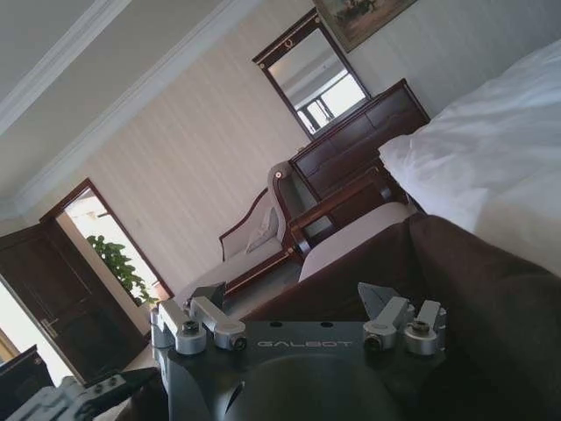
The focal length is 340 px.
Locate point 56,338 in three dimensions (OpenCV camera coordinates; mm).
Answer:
(-2090, 1194, 3229)

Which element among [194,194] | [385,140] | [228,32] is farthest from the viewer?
[194,194]

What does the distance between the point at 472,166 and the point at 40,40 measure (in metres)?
2.981

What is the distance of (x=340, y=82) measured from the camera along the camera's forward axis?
3.131 metres

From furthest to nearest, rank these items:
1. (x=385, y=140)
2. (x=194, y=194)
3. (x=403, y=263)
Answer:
(x=194, y=194) > (x=385, y=140) > (x=403, y=263)

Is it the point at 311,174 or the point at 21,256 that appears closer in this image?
the point at 311,174

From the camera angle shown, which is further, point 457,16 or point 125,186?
point 125,186

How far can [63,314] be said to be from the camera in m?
3.418

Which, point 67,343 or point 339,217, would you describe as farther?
point 67,343

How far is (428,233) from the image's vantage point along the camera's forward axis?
0.290 m

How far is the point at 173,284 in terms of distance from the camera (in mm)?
3794

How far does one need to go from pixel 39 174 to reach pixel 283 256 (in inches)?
115.45

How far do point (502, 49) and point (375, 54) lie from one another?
1043 millimetres

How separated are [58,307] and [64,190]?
126.6 cm

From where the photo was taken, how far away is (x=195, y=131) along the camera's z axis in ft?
11.306

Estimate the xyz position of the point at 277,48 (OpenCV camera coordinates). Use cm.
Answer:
(0.7, -151.2, 313.5)

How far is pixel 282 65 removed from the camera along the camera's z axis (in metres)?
3.177

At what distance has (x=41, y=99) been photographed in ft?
9.046

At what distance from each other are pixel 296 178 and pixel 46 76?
7.067 ft

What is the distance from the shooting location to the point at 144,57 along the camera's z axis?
10.153 feet

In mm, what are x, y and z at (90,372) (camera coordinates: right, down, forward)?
(-1822, 1559, 3334)

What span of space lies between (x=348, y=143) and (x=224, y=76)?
140.3 cm

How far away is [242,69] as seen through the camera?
10.702 feet
